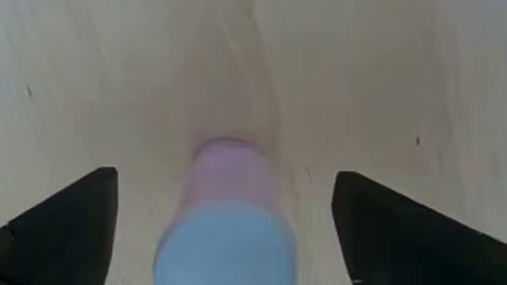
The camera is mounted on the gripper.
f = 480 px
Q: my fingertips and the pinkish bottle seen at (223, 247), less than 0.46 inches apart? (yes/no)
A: no
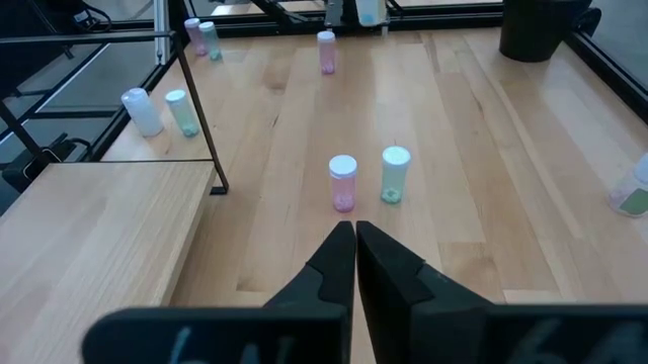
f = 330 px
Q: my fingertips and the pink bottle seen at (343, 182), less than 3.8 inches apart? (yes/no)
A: no
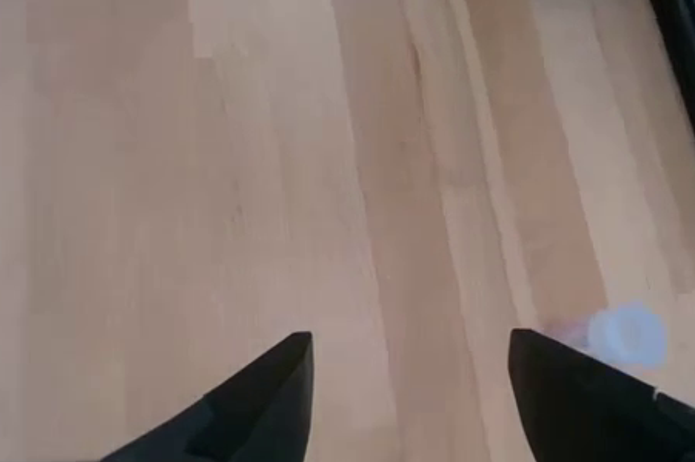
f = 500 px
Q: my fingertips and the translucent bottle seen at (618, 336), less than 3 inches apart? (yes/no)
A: no
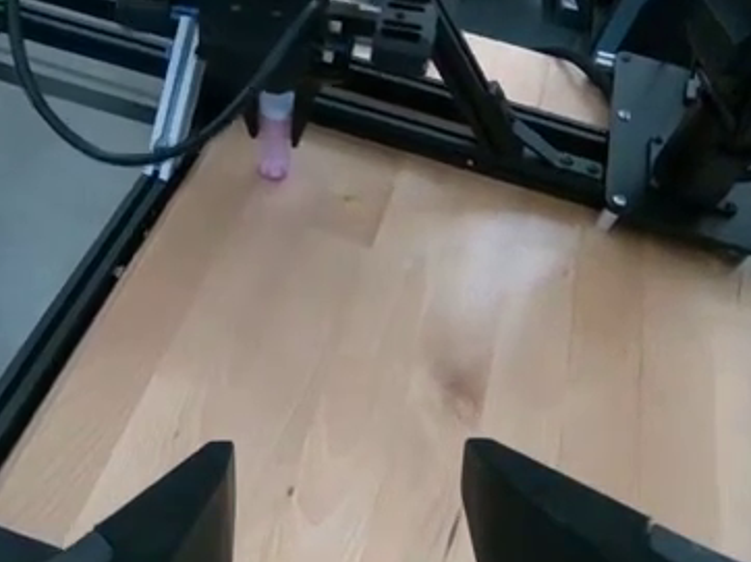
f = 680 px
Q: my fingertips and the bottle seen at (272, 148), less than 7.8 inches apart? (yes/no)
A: no
